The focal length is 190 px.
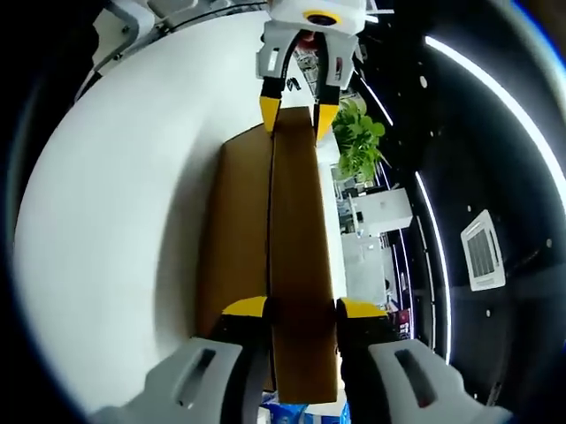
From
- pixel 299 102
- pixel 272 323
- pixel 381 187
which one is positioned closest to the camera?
pixel 272 323

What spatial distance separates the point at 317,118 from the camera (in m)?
0.182

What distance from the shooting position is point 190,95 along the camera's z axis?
0.189 metres

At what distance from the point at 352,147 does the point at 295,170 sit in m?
0.597

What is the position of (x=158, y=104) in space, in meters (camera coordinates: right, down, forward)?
(-0.158, -0.127, 0.140)

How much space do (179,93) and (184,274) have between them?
0.739 feet

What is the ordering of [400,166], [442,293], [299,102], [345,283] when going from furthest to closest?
[400,166] → [442,293] → [345,283] → [299,102]

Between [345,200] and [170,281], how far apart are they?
378.7 centimetres

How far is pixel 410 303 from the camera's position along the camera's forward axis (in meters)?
4.410

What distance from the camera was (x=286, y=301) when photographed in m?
0.104

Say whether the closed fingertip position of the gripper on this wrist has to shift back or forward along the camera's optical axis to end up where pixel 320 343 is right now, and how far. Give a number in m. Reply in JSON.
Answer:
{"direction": "back", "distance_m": 0.040}

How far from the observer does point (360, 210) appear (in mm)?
5362

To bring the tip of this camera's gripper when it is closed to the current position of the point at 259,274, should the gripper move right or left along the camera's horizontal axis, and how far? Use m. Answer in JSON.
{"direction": "left", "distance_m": 0.039}

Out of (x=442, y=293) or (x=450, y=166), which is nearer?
(x=450, y=166)

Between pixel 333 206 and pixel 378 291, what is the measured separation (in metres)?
0.610

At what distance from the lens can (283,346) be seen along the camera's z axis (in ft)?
0.294

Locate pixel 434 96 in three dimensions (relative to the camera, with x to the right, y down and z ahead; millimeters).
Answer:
(2313, -2000, 1994)

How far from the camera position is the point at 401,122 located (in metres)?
3.566

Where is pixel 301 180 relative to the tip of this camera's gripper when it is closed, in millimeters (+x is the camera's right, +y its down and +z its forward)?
(-8, -83, 20)

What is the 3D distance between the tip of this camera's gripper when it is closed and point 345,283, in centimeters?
94.8

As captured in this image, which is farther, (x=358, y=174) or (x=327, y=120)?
(x=358, y=174)

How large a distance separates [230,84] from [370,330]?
1.367 ft

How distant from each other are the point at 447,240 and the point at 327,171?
3339 millimetres

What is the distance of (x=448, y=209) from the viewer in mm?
2640

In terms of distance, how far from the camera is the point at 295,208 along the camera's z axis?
13.5 cm

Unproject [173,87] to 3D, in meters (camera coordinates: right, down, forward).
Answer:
(-0.160, -0.166, 0.159)

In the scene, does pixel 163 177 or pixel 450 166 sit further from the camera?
pixel 450 166
